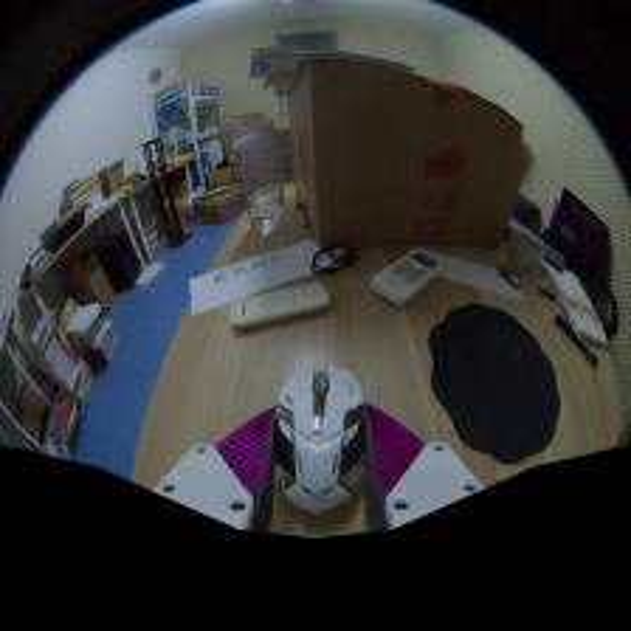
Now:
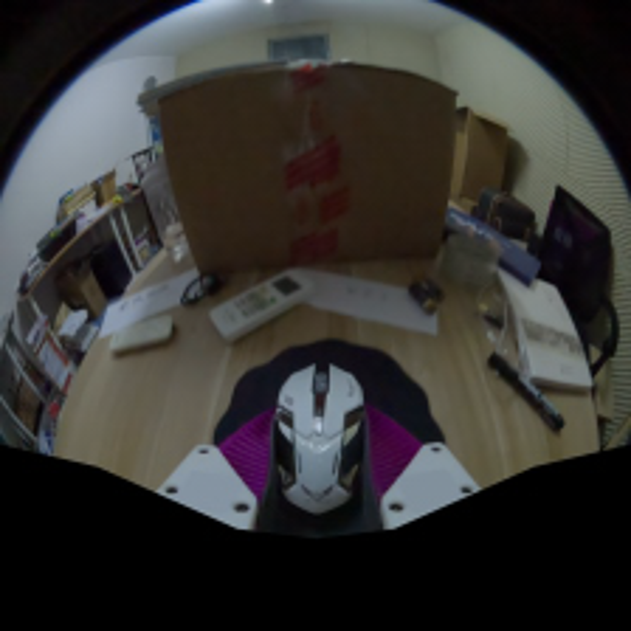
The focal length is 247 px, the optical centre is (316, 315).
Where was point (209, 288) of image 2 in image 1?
[346, 259]
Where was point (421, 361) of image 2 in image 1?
[526, 319]
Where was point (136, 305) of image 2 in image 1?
[241, 277]
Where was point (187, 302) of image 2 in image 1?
[322, 272]
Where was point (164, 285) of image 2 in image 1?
[274, 257]
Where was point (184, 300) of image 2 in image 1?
[317, 269]
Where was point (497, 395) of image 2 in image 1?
[564, 341]
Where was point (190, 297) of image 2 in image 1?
[324, 267]
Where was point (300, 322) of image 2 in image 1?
[445, 290]
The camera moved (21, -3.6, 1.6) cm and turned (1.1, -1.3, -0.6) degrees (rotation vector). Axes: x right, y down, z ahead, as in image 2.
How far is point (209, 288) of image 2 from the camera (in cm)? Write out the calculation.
Match in image 1: (346, 259)
Lens distortion: too large to triangulate
Depth ≈ 33.9 cm
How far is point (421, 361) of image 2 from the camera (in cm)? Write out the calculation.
Match in image 1: (526, 319)
Lens distortion: too large to triangulate
Depth ≈ 24.4 cm
